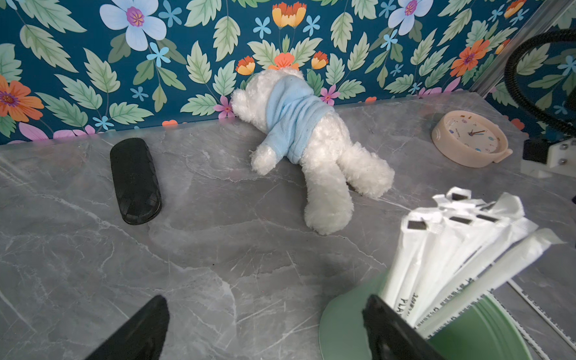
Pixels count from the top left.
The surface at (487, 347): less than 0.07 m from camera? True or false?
False.
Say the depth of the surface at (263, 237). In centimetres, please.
34.0 cm.
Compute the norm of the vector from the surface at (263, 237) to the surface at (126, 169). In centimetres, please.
24.6 cm.
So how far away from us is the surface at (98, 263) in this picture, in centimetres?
28.5 cm.
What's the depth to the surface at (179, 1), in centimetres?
32.0 cm.
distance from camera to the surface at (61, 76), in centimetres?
33.4 cm.
